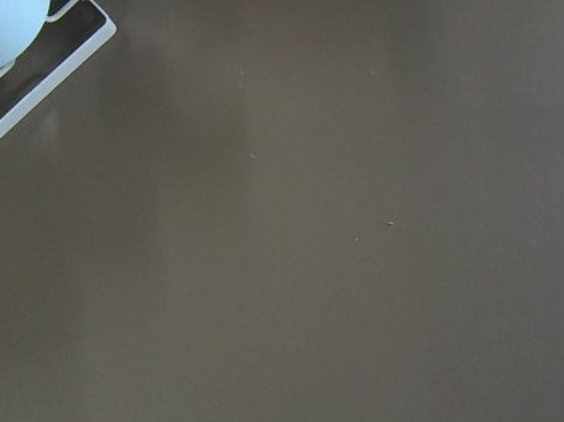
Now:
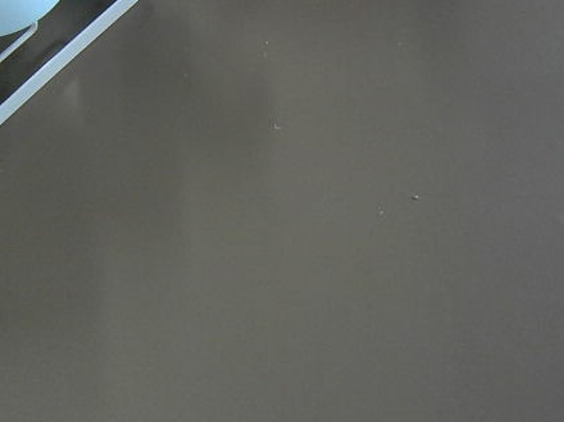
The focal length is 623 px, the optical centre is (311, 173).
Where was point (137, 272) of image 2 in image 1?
[116, 302]
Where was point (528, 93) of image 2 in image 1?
[499, 118]
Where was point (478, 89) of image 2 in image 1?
[450, 115]
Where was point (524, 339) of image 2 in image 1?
[499, 362]
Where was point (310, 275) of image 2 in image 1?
[287, 302]
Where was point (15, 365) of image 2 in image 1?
out of view
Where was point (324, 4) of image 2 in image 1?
[298, 34]
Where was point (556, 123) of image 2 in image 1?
[527, 148]
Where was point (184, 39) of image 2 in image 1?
[160, 70]
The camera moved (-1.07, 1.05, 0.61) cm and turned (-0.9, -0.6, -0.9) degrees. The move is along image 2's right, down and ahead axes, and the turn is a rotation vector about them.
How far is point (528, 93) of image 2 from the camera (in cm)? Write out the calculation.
Match in image 1: (499, 118)
Lens distortion: small
With the camera's turn undone = (499, 118) rotated by (0.9, 0.6, 0.9) degrees = (507, 111)
Shift in x = 507 - 528 = -21 px
Pixels from centre = 507 - 311 = 196 px
Depth = (focal length · move right - pixels from centre · move ahead) / shift = (623 · (-1.07) - 196 · 0.61) / (-21) = (-666.61 - 119.56) / (-21) = -786.17 / (-21) = 37.4 cm
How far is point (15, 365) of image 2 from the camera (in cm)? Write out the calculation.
Match in image 1: out of view, so can't triangulate
Estimated depth ≈ 34.7 cm
